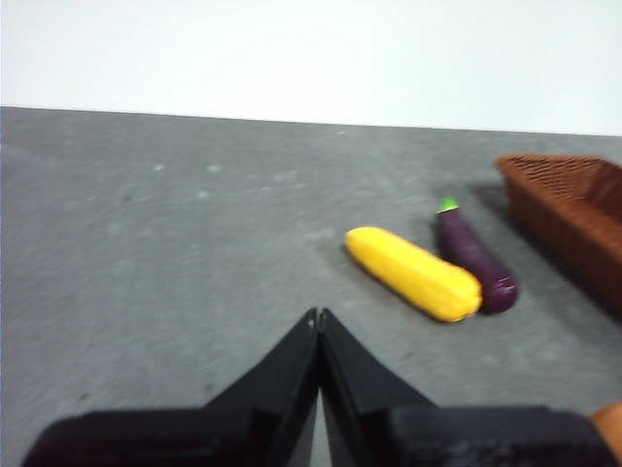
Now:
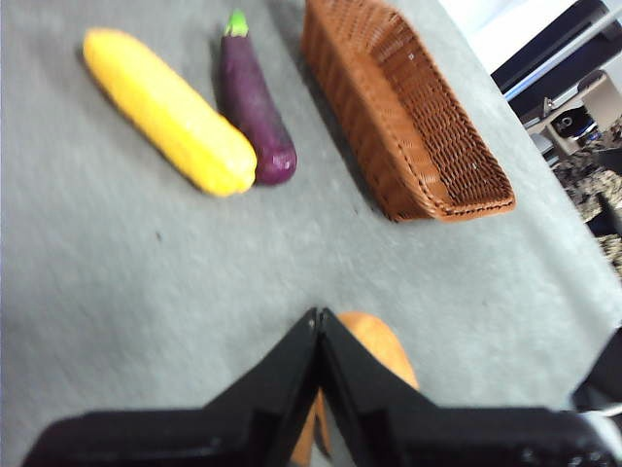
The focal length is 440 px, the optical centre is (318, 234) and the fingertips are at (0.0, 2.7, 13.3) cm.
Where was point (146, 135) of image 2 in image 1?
[390, 286]
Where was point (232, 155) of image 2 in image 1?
[455, 282]
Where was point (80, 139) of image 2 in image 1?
[348, 295]
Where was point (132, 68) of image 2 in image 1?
[376, 241]
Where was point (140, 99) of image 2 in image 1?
[382, 260]
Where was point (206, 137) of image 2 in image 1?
[433, 273]
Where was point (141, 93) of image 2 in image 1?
[382, 256]
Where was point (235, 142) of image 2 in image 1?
[457, 274]
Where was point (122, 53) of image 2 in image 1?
[369, 235]
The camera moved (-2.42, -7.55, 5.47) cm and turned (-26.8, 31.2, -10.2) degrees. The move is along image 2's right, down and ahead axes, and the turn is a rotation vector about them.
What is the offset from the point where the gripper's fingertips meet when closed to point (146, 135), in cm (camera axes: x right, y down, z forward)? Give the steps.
In image 1: (390, 286)
Lens distortion: small
Corrected for the turn = (390, 286) rotated by (26.8, -31.2, 10.2) degrees = (143, 54)
Shift in y = 54 - 135 = -81 px
Pixels from centre = 54 - 234 = -180 px
Depth = (focal length · move down - pixels from centre · move ahead) / shift = (440 · (-7.55) - (-180) · 5.47) / (-81) = (-3322 - (-984.6)) / (-81) = -2337.4 / (-81) = 28.9 cm
Right of the camera = (x - centre x) · depth / focal length = (146 - 318) · 28.9 / 440 = -11.3 cm
Down from the camera = (y - centre y) · depth / focal length = (135 - 234) · 28.9 / 440 = -6.5 cm
From the fingertips = (right, down, depth) - fingertips = (-11.3, -6.5, 28.9) - (0.0, 2.7, 13.3) = (-11.3, -9.2, 15.6) cm
Is that point where the fingertips would close? no
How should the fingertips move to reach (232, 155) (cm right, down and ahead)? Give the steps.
In image 1: (455, 282)
Lens distortion: small
Corrected for the turn = (455, 282) rotated by (26.8, -31.2, 10.2) degrees = (215, 68)
Shift in y = 68 - 155 = -87 px
Pixels from centre = 68 - 234 = -166 px
Depth = (focal length · move down - pixels from centre · move ahead) / shift = (440 · (-7.55) - (-166) · 5.47) / (-87) = (-3322 - (-908.02)) / (-87) = -2413.98 / (-87) = 27.7 cm
Right of the camera = (x - centre x) · depth / focal length = (232 - 318) · 27.7 / 440 = -5.4 cm
Down from the camera = (y - centre y) · depth / focal length = (155 - 234) · 27.7 / 440 = -5.0 cm
From the fingertips = (right, down, depth) - fingertips = (-5.4, -5.0, 27.7) - (0.0, 2.7, 13.3) = (-5.4, -7.7, 14.4) cm
Is that point where the fingertips would close? no
